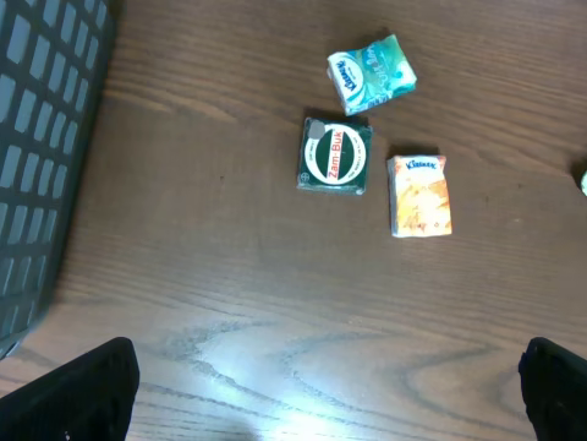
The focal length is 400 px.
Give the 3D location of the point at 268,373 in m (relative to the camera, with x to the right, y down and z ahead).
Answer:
(-0.022, 0.141, 0.369)

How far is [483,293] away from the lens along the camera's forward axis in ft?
1.231

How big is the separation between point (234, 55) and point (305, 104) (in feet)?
0.272

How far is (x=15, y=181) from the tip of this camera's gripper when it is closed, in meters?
0.262

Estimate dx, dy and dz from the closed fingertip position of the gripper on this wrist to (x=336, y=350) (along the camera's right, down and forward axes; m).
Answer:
(0.034, 0.088, 0.276)

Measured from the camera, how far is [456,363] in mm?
370

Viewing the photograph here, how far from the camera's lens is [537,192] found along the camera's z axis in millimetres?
382

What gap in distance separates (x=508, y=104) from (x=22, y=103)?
411mm

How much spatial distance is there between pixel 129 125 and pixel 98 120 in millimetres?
28

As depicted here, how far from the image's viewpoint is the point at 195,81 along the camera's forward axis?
386 millimetres

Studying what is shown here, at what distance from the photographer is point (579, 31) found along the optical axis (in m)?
0.395

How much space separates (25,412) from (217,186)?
1.054 ft

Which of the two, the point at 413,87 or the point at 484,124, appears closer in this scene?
the point at 413,87

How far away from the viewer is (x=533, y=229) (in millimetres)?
380

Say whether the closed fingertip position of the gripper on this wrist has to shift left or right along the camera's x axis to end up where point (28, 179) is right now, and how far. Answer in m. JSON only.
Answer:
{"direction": "left", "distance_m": 0.186}

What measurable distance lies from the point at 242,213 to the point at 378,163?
0.139 meters

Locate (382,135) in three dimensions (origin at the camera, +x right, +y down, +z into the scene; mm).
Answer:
(88, -84, 385)

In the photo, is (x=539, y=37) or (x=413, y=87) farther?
(x=539, y=37)

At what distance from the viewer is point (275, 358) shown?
37.0 cm

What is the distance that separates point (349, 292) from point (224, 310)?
11.7cm

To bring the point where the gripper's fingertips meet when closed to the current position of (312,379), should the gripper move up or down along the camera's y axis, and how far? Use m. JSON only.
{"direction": "down", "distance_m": 0.114}

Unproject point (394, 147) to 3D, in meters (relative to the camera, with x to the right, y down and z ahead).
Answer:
(0.100, -0.072, 0.384)

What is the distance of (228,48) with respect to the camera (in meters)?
0.389

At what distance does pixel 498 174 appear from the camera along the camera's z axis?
383mm
